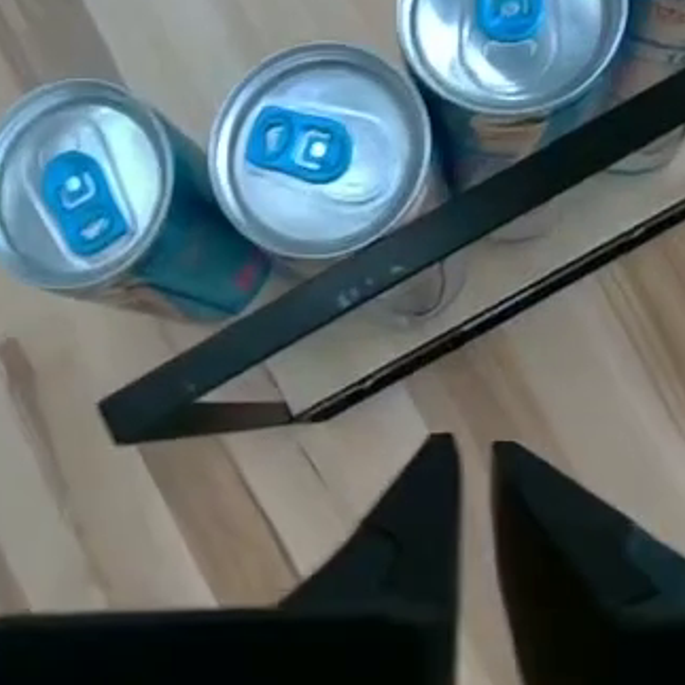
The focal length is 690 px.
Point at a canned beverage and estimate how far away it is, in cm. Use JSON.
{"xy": [104, 227], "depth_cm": 16.0}
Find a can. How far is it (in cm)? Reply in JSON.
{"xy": [510, 26], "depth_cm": 15.4}
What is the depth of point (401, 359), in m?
0.295
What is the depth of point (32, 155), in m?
0.164
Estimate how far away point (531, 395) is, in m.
0.324
